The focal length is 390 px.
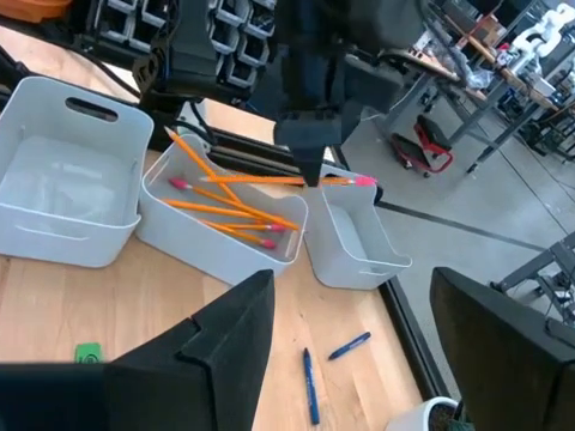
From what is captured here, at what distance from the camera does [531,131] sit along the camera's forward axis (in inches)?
189.94

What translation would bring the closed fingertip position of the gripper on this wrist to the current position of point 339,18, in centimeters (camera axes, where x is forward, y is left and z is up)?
(18.8, -2.2, 17.1)

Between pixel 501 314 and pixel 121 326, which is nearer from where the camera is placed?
pixel 501 314

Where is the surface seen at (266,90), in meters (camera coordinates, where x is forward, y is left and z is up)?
(2.204, 0.113, 0.707)

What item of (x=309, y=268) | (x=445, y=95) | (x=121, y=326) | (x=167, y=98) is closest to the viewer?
(x=121, y=326)

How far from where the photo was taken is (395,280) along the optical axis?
24.80 inches

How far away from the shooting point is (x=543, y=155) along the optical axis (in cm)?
498.1

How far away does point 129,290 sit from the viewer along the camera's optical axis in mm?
424

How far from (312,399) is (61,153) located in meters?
0.419

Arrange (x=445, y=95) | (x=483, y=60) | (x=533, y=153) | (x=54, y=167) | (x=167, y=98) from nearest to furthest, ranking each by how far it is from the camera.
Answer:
(x=54, y=167)
(x=167, y=98)
(x=483, y=60)
(x=445, y=95)
(x=533, y=153)

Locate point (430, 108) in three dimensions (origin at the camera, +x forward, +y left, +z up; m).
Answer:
(3.925, -1.491, 1.114)

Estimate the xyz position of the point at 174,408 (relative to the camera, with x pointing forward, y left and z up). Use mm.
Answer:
(50, 14, -24)

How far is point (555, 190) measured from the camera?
4537 mm

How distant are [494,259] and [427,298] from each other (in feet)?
3.659

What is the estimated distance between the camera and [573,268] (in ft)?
7.470

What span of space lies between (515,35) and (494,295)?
4405 millimetres

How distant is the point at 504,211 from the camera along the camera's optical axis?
12.179ft

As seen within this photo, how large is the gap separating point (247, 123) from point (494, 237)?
3.071m

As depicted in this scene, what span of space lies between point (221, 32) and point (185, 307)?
2.005 meters

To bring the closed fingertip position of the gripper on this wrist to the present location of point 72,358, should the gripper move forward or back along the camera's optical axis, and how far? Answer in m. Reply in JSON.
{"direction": "forward", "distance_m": 0.247}

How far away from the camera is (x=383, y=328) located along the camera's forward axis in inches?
22.79

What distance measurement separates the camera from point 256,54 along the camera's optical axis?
2218 millimetres

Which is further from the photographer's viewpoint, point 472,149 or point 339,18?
point 472,149

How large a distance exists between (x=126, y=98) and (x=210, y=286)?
0.344 m

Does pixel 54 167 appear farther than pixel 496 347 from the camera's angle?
Yes

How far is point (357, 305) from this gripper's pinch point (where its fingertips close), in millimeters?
499

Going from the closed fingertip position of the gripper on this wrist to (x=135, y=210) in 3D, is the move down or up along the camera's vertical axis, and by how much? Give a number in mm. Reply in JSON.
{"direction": "up", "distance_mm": 25}
